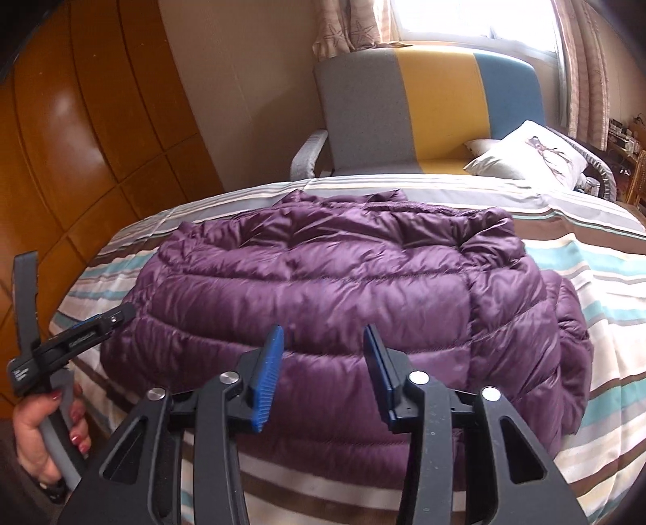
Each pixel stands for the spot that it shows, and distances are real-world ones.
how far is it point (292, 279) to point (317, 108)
1368 mm

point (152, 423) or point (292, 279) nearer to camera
point (152, 423)

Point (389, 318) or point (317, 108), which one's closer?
point (389, 318)

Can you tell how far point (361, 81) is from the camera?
823 mm

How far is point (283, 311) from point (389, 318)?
68 mm

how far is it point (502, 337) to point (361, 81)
1094 mm

